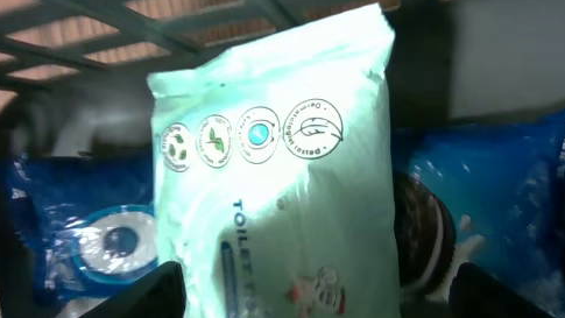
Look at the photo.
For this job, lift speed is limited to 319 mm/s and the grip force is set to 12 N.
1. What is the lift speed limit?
The lift speed limit is 319 mm/s.
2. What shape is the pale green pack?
It is roughly rectangular.
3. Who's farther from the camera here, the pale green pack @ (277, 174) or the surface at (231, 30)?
The surface at (231, 30)
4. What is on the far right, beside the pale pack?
A shiny blue packet
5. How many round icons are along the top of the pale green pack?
Four icons
